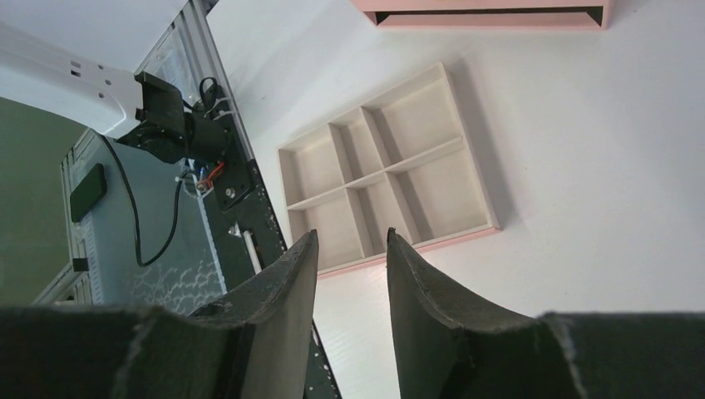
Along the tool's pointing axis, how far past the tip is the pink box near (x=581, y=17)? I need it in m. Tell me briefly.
The pink box: 0.222 m.
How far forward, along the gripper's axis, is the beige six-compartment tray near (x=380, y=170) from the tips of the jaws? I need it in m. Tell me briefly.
About 0.166 m along the axis.
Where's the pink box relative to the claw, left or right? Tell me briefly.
Right!
